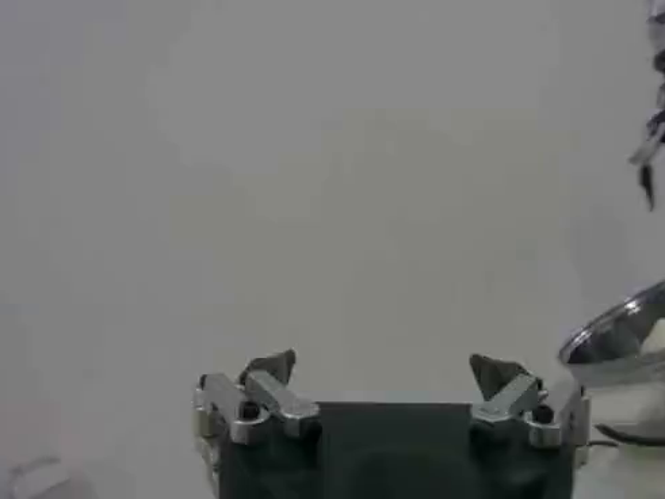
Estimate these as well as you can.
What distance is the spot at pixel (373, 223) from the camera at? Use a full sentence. The camera sees the spot at pixel (373, 223) at a depth of 75.1 centimetres.
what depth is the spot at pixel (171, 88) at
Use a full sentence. Seen from the camera, the spot at pixel (171, 88) lies at a depth of 76.0 centimetres.
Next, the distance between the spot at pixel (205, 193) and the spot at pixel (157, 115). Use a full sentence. The real-world distance between the spot at pixel (205, 193) and the spot at pixel (157, 115) is approximately 15.1 centimetres.
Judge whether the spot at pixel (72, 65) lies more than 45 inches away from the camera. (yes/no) No.
